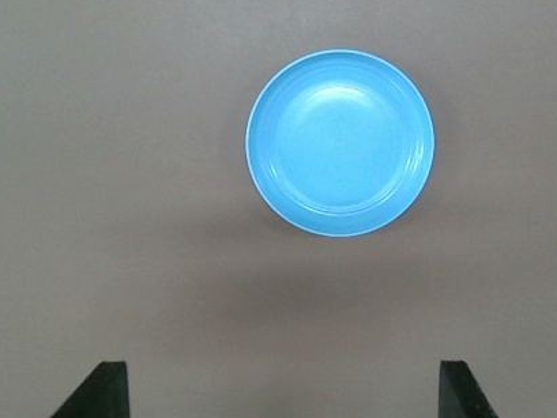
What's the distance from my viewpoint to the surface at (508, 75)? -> Roughly 543 millimetres
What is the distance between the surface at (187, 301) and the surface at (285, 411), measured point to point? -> Roughly 179 millimetres
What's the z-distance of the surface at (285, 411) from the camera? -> Roughly 650 millimetres
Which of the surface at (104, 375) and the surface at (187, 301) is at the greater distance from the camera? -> The surface at (187, 301)
